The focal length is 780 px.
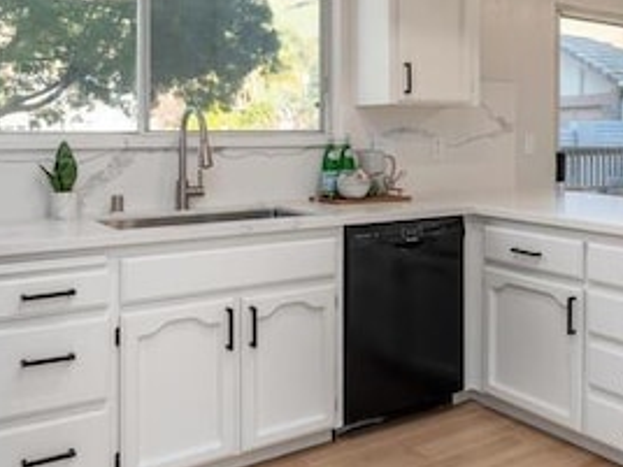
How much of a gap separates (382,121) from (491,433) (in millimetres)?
1531

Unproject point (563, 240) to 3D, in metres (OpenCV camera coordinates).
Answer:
(0.93, 0.03, 2.78)

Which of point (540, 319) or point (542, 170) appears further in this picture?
point (542, 170)

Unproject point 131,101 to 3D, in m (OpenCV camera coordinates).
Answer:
(-0.69, -0.52, 3.20)

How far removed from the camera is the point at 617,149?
16.4 ft

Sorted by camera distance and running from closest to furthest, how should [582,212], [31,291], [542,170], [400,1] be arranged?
1. [31,291]
2. [582,212]
3. [400,1]
4. [542,170]

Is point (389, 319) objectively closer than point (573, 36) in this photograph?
Yes

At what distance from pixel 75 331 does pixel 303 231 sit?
0.81m

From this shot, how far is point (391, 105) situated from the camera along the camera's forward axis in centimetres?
362

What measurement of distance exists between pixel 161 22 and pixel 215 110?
1.34 feet

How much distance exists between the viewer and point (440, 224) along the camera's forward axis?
3.12 m

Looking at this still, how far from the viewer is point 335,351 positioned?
2969mm

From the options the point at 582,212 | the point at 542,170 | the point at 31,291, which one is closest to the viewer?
the point at 31,291

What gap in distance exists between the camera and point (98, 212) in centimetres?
310

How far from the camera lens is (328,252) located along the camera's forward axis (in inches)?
114

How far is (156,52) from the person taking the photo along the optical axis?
10.6 feet

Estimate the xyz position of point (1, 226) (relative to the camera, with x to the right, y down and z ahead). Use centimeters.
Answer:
(-100, -3, 278)

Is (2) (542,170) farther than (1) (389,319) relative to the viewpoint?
Yes

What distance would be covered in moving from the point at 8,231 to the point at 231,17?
4.41ft

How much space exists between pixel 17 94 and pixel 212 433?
1.41 meters

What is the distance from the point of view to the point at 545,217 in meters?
2.82

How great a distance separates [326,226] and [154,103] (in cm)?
91

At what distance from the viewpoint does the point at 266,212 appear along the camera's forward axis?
3324mm
